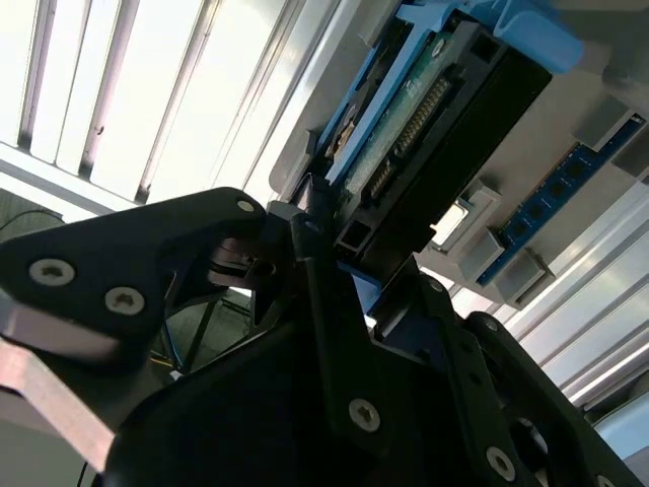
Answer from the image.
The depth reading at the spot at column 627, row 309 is 0.324m.
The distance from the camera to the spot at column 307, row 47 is 0.230m.
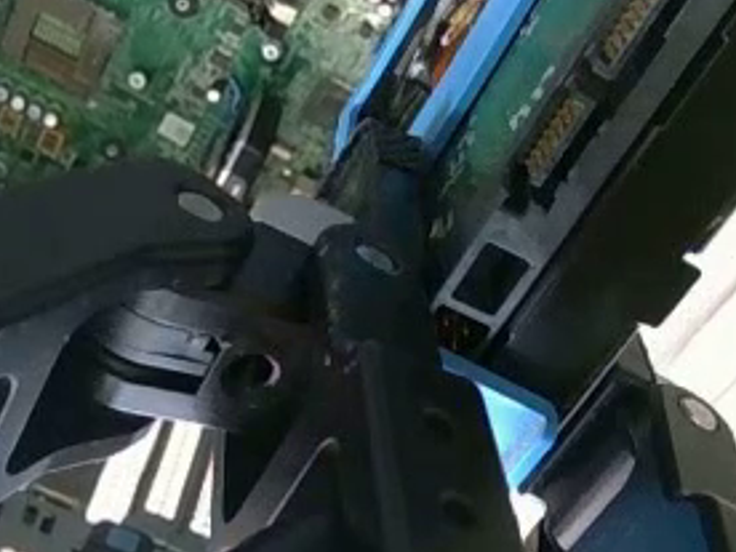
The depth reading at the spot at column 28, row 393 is 0.101m.
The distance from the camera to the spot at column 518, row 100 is 0.126m.
